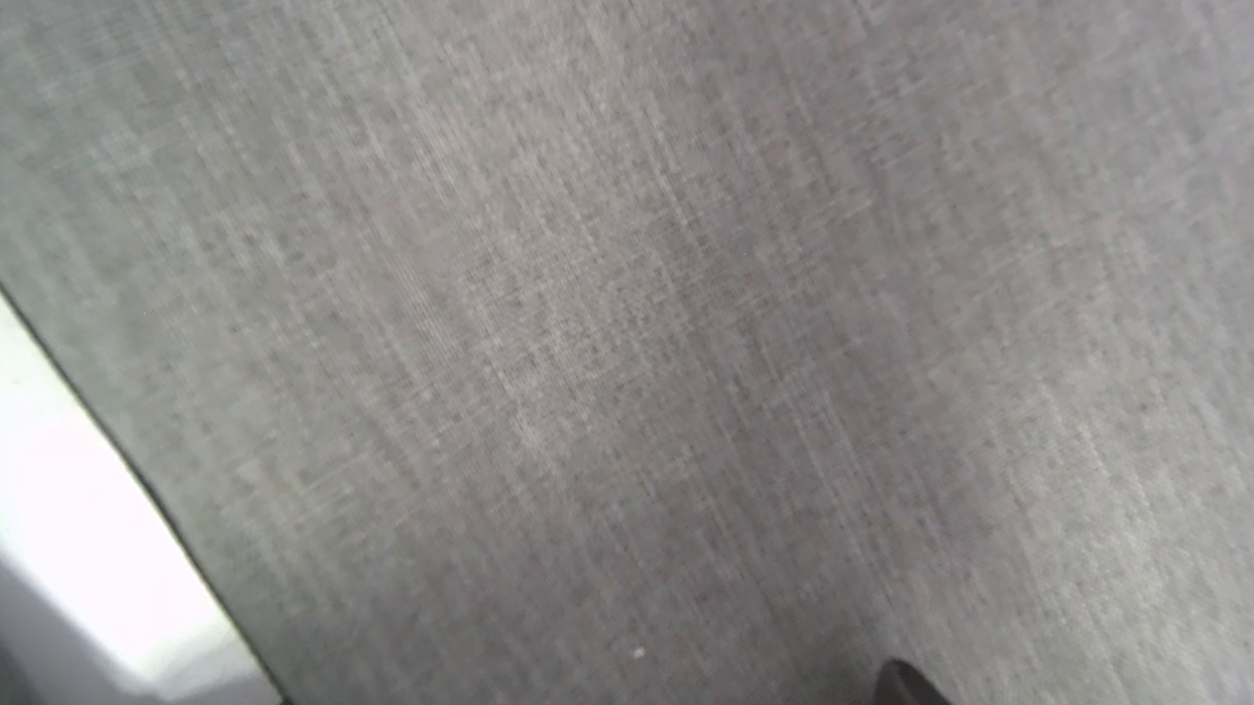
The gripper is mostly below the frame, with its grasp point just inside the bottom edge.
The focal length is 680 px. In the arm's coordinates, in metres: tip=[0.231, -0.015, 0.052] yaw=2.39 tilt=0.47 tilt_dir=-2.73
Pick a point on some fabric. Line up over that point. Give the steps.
Fabric: at (737, 208)
Where the gripper would land: (631, 698)
Offset right in the picture ≈ 0.014 m
Offset up in the picture ≈ 0.065 m
Picture right, in the arm's axes = (cos(yaw), sin(yaw)) = (cos(2.39), sin(2.39)) = (-0.731, 0.683)
Picture up, in the arm's axes = (-sin(yaw), cos(yaw)) = (-0.683, -0.731)
Move = offset right · picture right + offset up · picture up = 0.014 · (-0.731, 0.683) + 0.065 · (-0.683, -0.731) = (-0.055, -0.038) m
New position = tip + move = (0.231, -0.015) + (-0.055, -0.038) = (0.176, -0.053) m
Length of the move = √((-0.055)² + (-0.038)²) = 0.067 m
Lined up before the move (within 0.02 m)? 0.067 ≥ 0.02, so no
